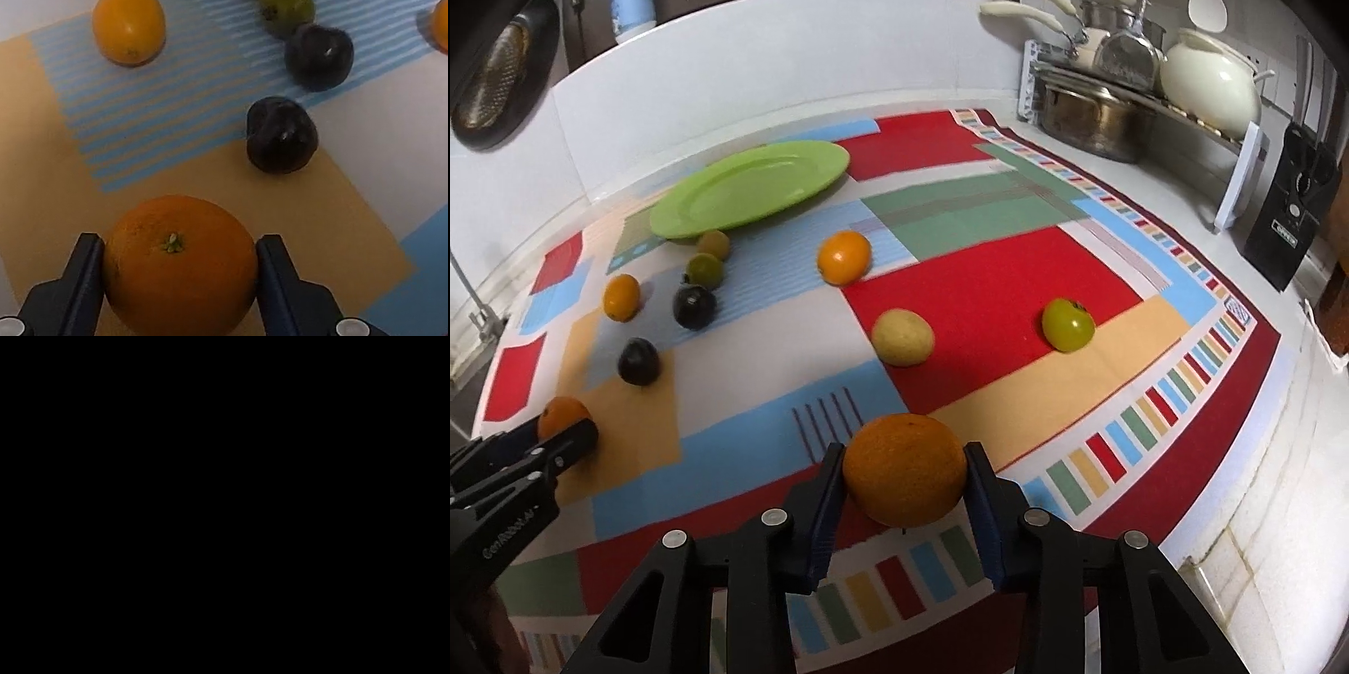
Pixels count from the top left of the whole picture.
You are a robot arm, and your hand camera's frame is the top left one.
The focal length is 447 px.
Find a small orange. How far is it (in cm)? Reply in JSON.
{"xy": [128, 23], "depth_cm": 17.8}
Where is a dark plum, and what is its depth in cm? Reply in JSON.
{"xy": [281, 135], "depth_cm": 14.9}
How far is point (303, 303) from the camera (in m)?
0.083
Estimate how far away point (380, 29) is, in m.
0.223
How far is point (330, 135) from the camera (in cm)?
17.6
